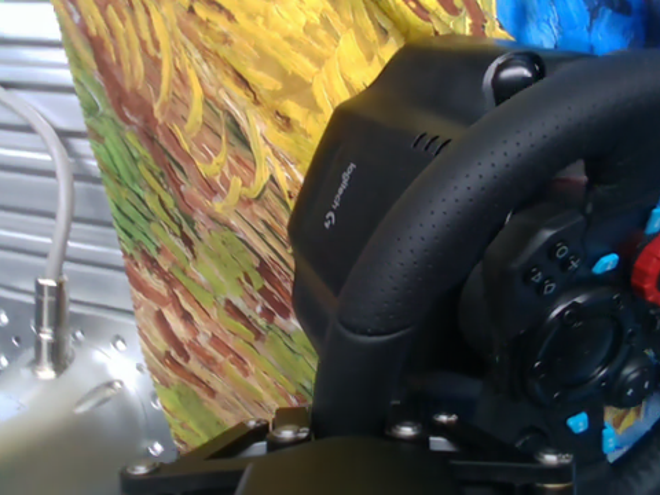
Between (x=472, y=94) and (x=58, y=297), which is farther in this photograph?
(x=58, y=297)

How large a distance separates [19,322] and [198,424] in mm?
197

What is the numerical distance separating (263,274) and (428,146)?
0.752 ft

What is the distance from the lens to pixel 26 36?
0.574 m

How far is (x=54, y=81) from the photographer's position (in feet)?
1.864

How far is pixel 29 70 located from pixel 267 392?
360 millimetres

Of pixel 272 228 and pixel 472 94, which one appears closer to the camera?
pixel 472 94

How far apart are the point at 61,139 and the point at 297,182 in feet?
0.741

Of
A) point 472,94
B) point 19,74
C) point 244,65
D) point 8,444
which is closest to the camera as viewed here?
point 472,94

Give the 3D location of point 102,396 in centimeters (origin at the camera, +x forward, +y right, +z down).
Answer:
(53.1, -18.9, 12.4)

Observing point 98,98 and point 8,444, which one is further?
point 98,98

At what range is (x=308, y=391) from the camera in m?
0.521

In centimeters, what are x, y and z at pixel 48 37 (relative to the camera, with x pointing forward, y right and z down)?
(56.7, -25.0, -18.7)

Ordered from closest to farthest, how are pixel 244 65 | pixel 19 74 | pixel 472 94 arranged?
pixel 472 94 < pixel 244 65 < pixel 19 74

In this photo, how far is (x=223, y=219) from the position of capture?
1.735 feet

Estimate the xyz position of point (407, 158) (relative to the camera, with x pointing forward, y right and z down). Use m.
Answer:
(0.343, 0.043, -0.049)

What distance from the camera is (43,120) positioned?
56.0 centimetres

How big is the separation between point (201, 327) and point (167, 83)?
212 mm

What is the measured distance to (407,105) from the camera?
364mm

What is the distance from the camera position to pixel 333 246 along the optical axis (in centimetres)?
38.8

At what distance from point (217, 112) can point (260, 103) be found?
0.040 m

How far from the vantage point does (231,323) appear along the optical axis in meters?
0.537

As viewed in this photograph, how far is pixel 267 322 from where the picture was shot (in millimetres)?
526
